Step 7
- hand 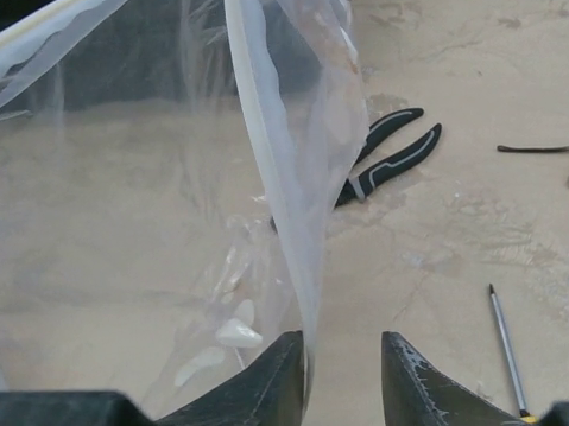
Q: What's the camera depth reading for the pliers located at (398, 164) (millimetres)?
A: 443
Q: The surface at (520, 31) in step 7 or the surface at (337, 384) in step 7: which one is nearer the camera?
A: surface at (337, 384) in step 7
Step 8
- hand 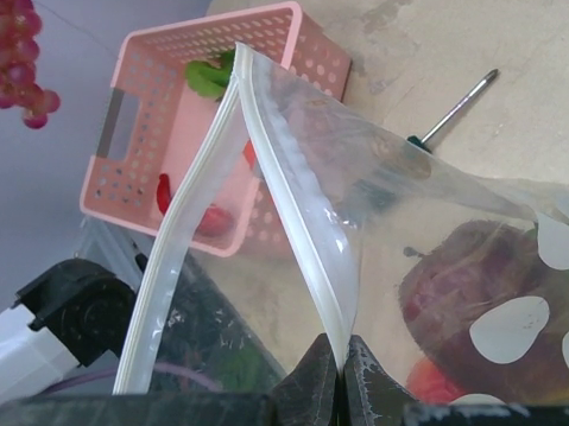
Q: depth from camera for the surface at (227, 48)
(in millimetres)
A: 545
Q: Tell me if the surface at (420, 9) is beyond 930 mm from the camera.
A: No.
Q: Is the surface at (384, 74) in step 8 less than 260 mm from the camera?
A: No.
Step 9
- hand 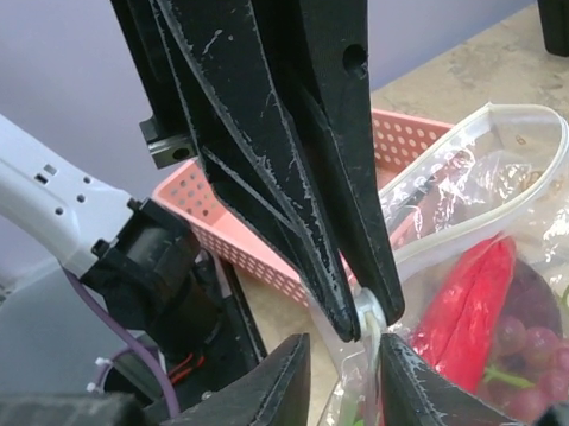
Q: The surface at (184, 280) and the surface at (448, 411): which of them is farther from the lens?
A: surface at (184, 280)
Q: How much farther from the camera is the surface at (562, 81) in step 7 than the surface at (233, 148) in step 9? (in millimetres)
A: 297
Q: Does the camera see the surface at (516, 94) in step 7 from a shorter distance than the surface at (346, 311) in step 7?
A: No.
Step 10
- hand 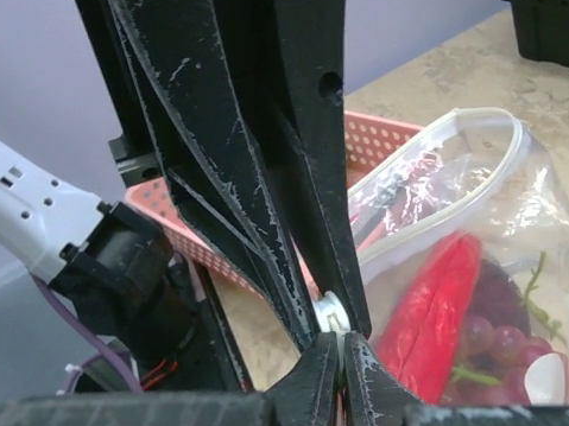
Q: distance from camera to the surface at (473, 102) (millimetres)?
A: 618
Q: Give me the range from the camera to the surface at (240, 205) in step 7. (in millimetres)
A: 459
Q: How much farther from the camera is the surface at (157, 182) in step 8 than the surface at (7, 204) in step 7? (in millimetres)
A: 148
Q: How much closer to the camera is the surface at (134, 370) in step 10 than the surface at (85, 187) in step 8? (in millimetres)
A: 100
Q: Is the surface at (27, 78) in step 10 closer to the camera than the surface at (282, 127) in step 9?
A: No.
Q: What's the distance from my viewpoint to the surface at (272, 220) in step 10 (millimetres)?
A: 147
